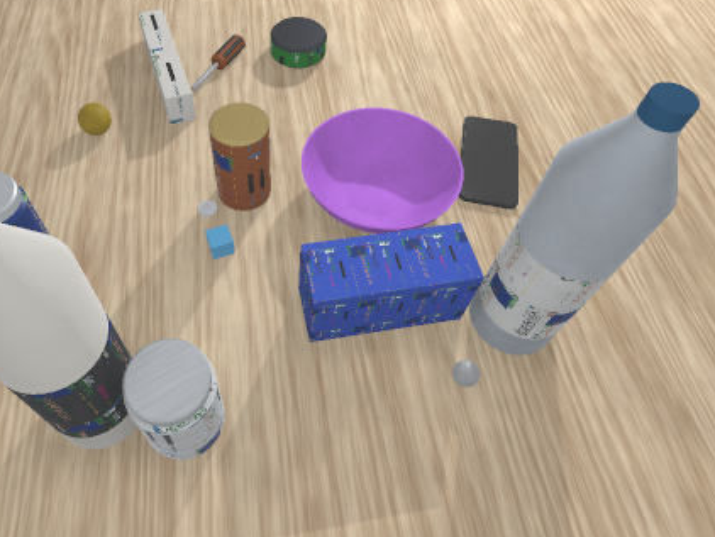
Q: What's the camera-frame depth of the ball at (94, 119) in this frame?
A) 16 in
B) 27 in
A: B
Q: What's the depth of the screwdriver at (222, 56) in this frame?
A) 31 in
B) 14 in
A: A
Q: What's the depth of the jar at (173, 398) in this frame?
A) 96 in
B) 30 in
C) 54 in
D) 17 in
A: D
